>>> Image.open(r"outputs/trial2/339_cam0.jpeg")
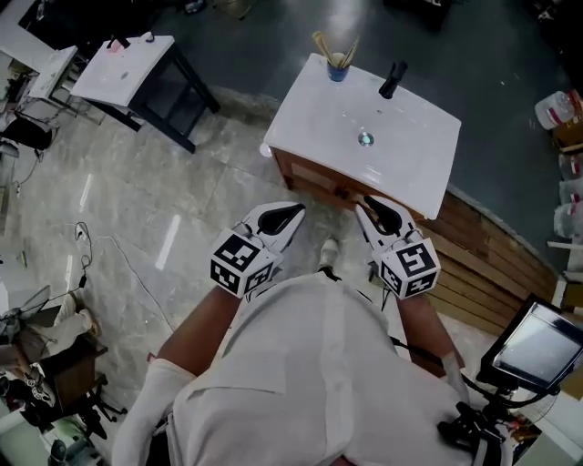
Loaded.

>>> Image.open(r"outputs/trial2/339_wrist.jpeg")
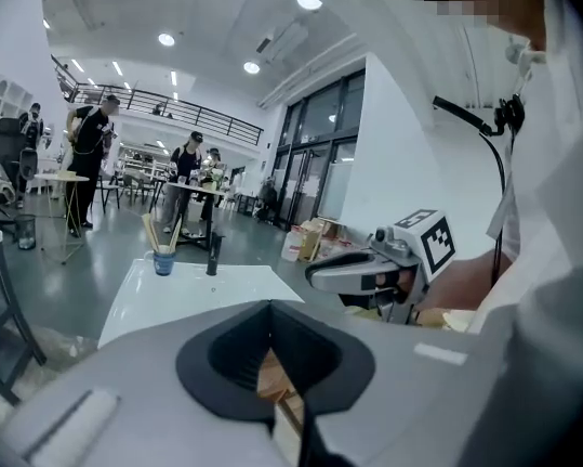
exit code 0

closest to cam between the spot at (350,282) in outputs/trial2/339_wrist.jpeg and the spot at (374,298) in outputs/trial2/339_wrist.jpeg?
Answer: the spot at (350,282) in outputs/trial2/339_wrist.jpeg
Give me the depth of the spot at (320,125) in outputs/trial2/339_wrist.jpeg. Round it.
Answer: approx. 4.0 m
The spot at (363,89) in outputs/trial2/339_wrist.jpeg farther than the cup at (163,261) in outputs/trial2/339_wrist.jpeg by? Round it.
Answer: approx. 2.5 m
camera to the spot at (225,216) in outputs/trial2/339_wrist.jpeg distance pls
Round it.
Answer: approx. 4.5 m
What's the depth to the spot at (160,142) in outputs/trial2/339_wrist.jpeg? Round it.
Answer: approx. 4.8 m
